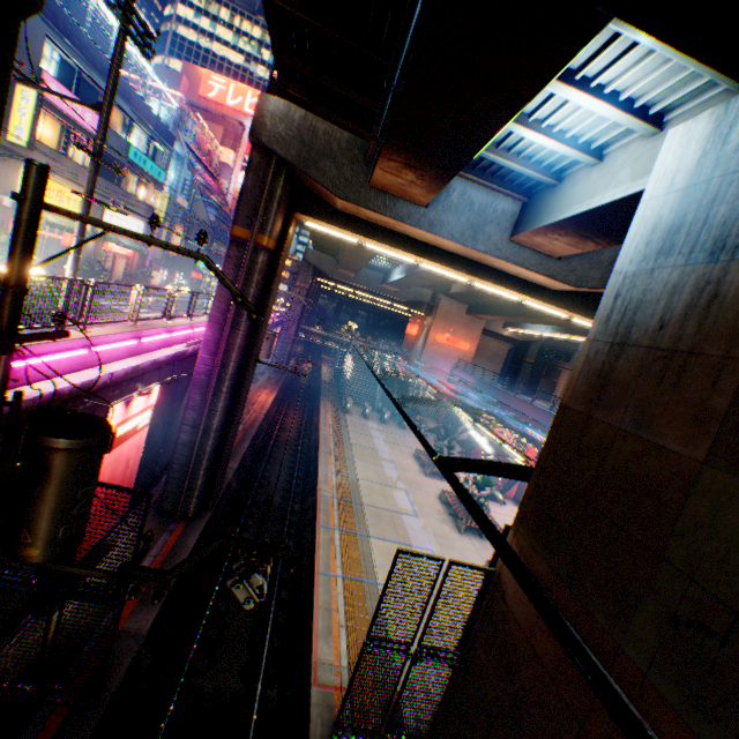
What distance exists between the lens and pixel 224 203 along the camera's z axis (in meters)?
56.1

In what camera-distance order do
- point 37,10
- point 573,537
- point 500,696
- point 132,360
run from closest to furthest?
point 37,10 → point 573,537 → point 500,696 → point 132,360

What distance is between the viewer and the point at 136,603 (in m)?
10.4

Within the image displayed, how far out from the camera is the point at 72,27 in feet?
59.5

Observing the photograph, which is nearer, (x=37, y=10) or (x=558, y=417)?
(x=37, y=10)

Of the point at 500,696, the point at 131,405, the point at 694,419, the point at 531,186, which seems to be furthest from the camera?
the point at 531,186

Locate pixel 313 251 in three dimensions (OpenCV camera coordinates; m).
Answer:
(-6.55, -13.83, 43.19)

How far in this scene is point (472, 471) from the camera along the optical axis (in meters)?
9.82

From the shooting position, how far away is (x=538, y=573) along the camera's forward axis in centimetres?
747

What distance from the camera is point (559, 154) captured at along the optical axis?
1014cm

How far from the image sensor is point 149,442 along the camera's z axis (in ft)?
45.8

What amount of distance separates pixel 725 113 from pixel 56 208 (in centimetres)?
1034

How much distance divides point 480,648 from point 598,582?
12.7ft

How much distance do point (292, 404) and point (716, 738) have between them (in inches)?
1431

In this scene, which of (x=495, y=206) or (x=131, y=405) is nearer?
(x=131, y=405)

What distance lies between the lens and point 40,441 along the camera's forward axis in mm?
4102

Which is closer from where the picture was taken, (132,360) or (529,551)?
(529,551)

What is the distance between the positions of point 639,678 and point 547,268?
40.1 ft

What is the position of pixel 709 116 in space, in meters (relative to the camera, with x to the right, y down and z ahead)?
(6.19, -4.62, 6.73)

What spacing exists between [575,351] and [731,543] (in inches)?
2293

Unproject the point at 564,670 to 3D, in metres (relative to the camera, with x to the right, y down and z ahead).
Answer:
(3.32, 5.13, 6.30)

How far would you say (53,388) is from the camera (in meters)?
7.31

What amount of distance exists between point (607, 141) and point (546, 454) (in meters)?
7.87
